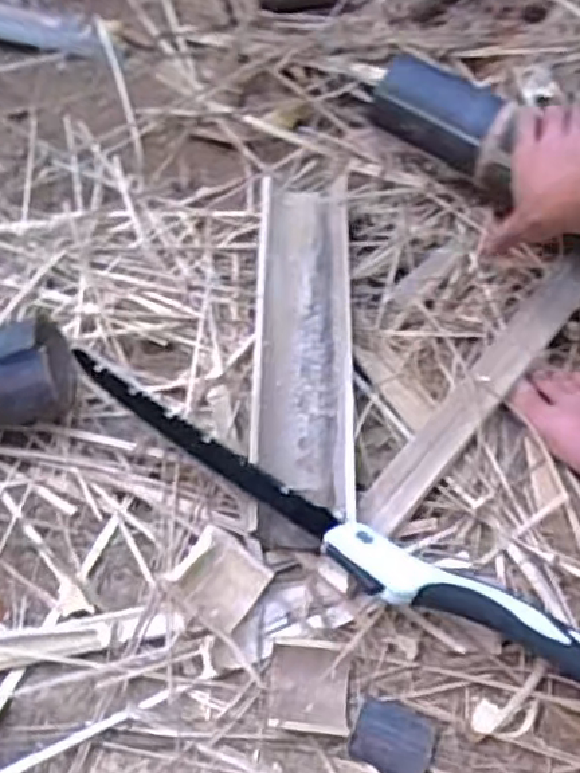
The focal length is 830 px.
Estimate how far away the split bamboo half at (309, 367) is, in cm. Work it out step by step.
Edges: (302, 192), (302, 552)
True size ≈ 33.5 cm
Size in the image = 552 − 192 = 360 px
Distance = focal length × true size ÷ size in the image = 830 × 33.5 ÷ 360 = 77.2 cm
